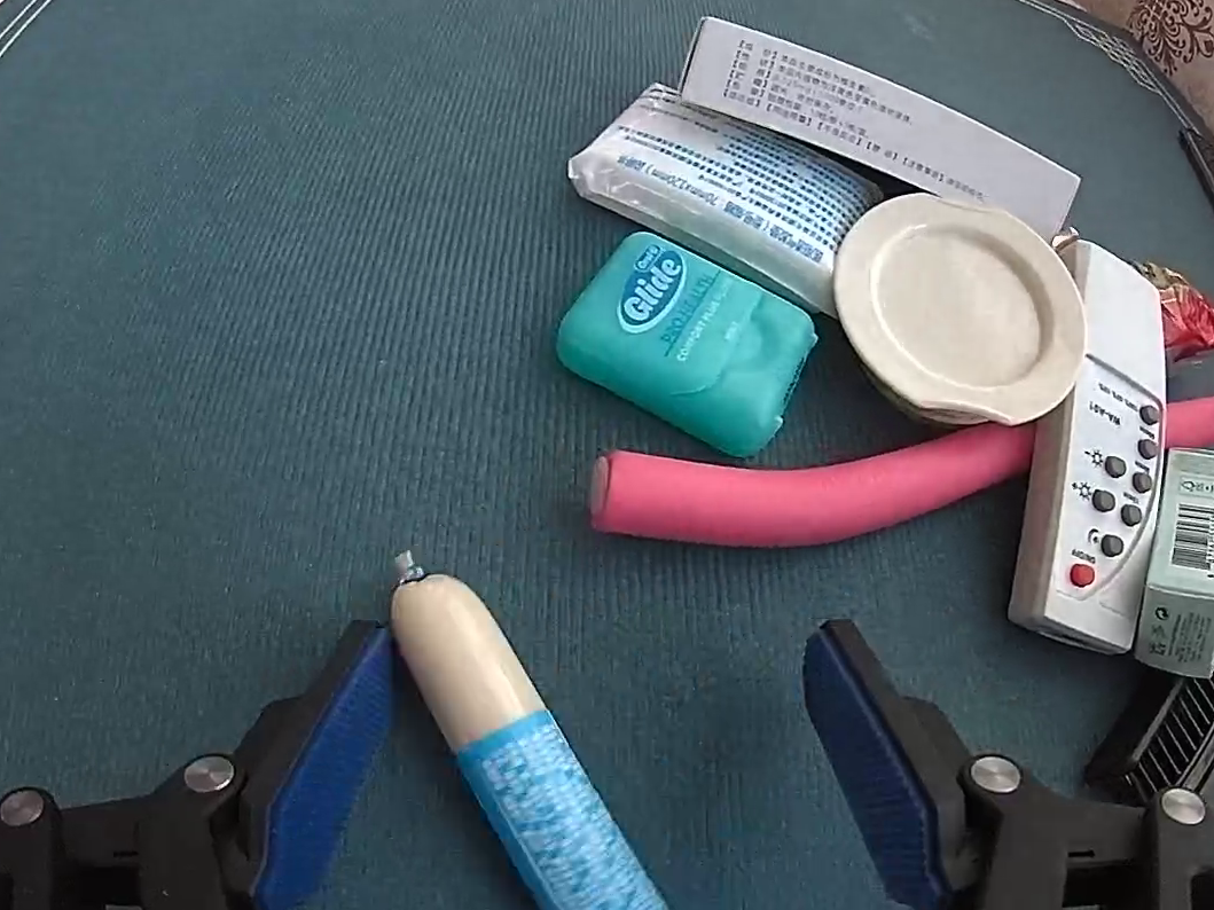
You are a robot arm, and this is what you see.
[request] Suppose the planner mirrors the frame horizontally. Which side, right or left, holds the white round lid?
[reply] left
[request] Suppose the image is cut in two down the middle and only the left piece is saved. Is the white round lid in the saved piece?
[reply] no
